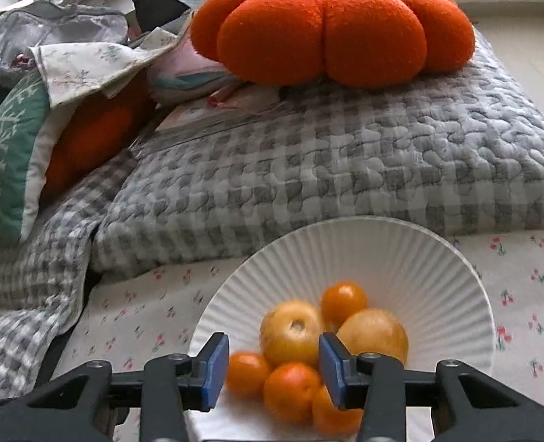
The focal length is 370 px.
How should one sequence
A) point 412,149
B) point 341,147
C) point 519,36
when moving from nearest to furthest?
point 412,149
point 341,147
point 519,36

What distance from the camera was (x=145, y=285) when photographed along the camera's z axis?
401 millimetres

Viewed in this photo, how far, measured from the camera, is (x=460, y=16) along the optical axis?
0.34 meters

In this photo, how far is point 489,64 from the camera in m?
0.39

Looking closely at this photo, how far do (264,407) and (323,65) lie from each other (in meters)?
0.33

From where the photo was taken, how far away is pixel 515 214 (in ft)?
0.87

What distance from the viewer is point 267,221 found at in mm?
346

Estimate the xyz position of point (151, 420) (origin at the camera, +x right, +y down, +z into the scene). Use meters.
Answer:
(-0.024, 0.039, 0.062)

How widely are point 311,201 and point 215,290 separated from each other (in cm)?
12.5

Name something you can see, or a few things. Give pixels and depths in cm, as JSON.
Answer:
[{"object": "white plate", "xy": [373, 246], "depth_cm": 27.4}]

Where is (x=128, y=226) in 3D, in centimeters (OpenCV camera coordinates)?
(-16.6, 0.4, 40.4)

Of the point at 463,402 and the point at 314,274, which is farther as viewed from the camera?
the point at 314,274

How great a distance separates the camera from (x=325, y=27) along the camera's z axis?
0.34m

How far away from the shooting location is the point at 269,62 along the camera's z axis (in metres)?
0.36

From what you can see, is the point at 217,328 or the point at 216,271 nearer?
the point at 217,328

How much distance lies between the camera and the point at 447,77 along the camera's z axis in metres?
0.36

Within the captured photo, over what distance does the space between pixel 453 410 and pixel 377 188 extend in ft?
0.85

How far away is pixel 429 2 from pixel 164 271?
43.6 centimetres
